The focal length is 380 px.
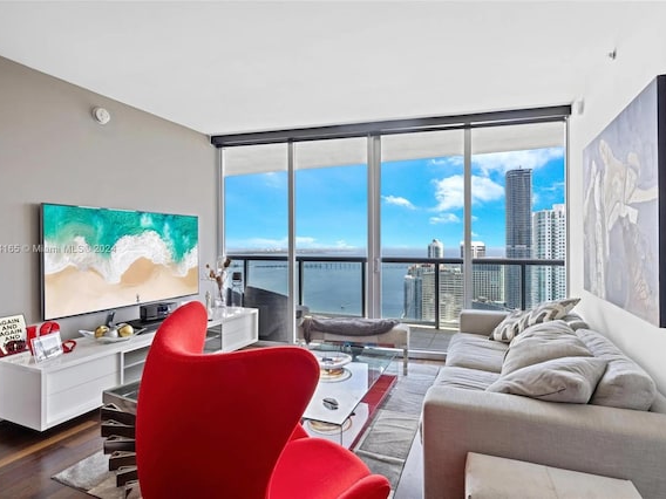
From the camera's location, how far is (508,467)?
1292 mm

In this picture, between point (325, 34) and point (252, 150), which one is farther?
point (252, 150)

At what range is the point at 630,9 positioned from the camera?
6.79ft

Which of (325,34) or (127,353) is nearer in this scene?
(325,34)

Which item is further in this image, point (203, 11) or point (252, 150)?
point (252, 150)

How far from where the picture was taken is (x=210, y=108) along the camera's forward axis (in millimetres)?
3706

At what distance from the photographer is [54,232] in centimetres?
291

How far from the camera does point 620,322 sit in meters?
2.19

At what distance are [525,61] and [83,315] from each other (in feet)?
12.8

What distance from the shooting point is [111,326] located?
10.6 feet

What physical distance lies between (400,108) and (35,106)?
2.94 metres

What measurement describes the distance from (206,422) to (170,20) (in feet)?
7.71

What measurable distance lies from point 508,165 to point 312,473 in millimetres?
3613

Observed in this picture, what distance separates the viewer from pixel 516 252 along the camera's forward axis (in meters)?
3.82

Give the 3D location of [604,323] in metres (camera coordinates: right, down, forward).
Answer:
(1.80, 0.49, 2.50)

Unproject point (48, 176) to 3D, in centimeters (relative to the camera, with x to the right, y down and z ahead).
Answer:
(-214, -55, 293)

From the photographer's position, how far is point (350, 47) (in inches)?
99.0

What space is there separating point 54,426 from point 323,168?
3356mm

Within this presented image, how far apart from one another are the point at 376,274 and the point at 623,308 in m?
2.45

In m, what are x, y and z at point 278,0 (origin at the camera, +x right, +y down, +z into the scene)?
(-0.29, -1.33, 2.05)

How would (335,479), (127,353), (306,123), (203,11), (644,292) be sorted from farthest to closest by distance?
(306,123) → (127,353) → (203,11) → (644,292) → (335,479)

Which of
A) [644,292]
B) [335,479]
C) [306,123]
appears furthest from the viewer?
[306,123]

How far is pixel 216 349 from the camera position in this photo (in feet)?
13.2
